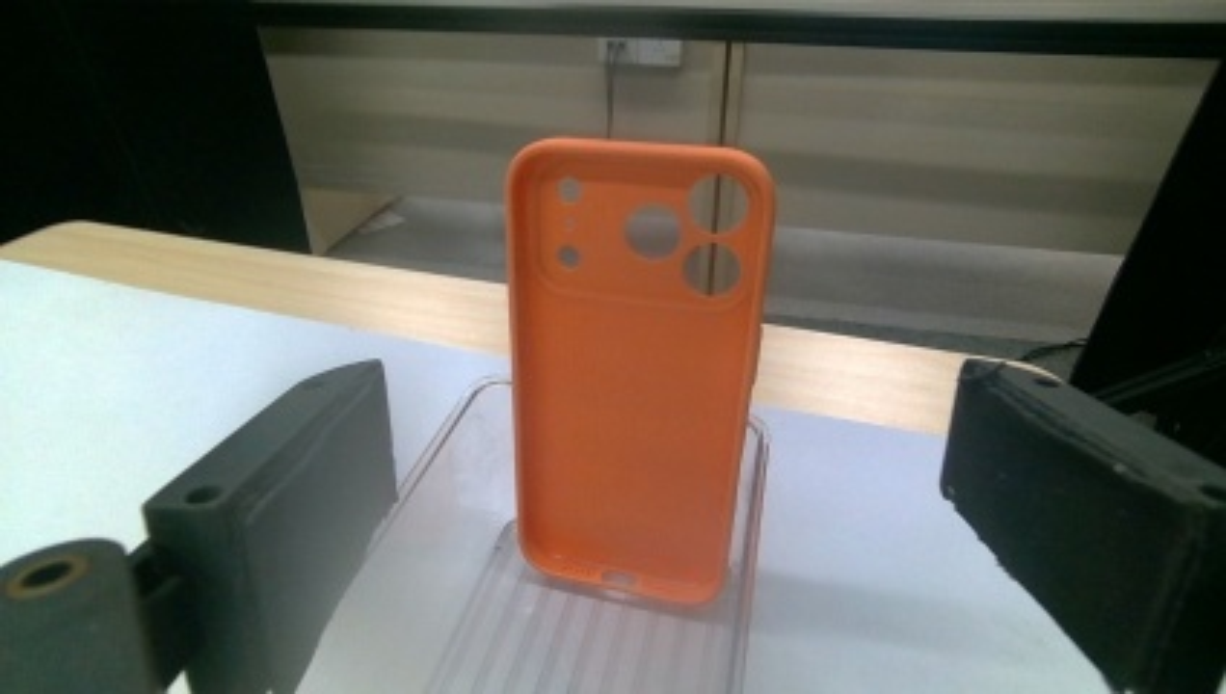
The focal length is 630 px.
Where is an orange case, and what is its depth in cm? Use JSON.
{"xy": [631, 342], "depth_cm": 19.4}
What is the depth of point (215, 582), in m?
0.060
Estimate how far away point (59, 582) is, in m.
0.054
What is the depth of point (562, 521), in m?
0.228
